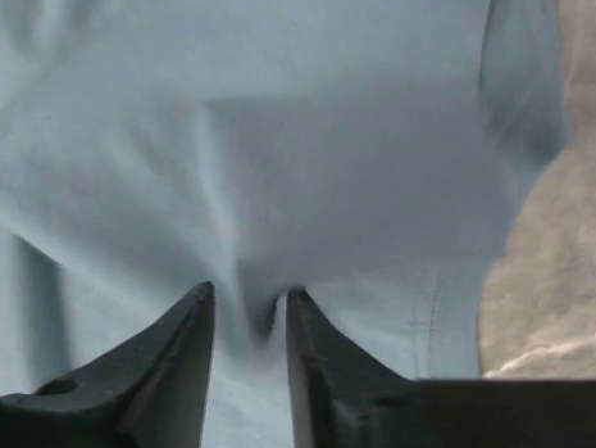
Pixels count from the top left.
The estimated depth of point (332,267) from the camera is two hundred eighteen millimetres.
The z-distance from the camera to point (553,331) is two hundred twenty-eight millimetres.
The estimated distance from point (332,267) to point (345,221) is twenty-one millimetres.
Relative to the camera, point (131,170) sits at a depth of two hundred twelve millimetres.
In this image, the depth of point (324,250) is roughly two hundred fifteen millimetres.
